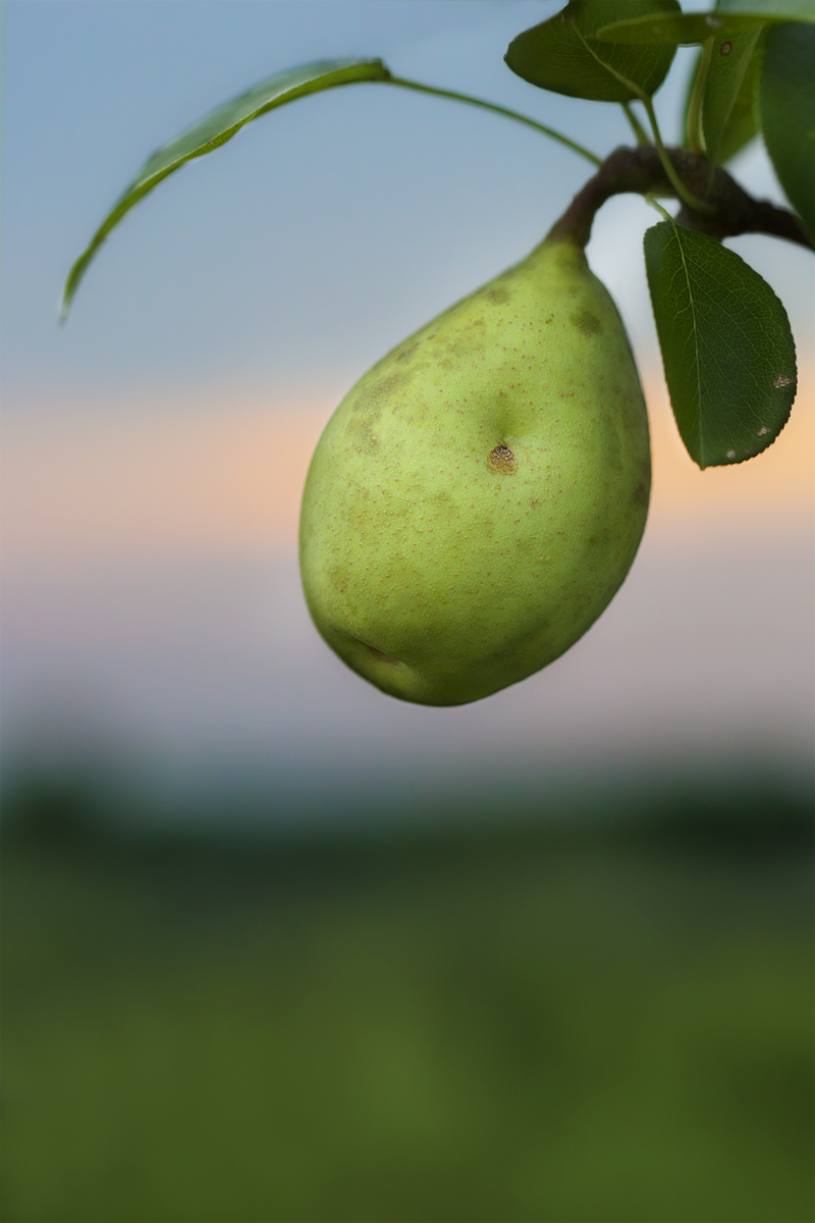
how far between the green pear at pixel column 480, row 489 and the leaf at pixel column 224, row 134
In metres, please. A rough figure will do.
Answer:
0.07
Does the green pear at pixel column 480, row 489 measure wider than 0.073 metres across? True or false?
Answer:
False.
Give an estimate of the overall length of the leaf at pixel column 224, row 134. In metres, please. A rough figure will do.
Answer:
0.07
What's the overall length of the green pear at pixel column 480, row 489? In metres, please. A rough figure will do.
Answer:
0.08
